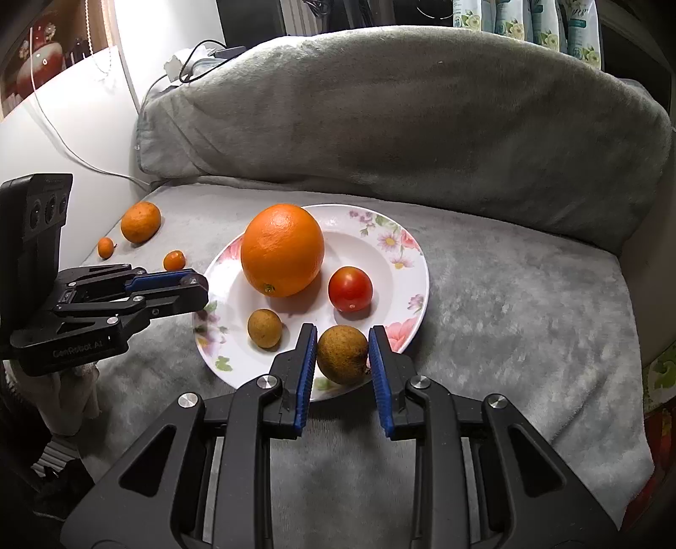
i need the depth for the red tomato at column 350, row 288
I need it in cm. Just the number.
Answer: 17.5
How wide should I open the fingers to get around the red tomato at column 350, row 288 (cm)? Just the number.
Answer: 3.0
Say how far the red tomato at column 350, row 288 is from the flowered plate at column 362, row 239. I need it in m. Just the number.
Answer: 0.062
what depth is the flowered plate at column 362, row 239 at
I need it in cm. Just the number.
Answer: 22.2
